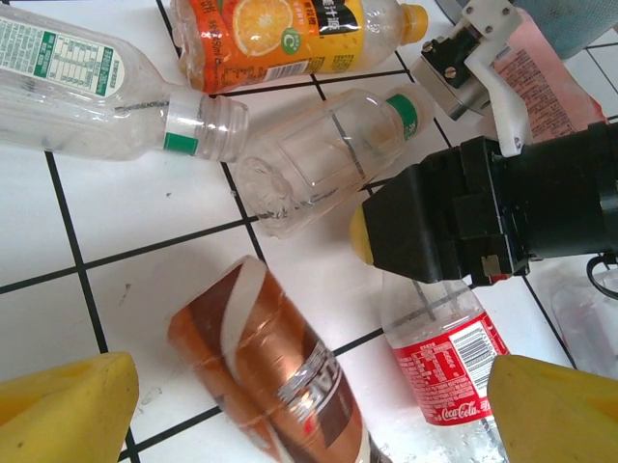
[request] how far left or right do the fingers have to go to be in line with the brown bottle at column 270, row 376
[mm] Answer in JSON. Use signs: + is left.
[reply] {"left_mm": 17}
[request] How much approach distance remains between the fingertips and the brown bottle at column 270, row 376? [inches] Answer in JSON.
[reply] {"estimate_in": 1.8}
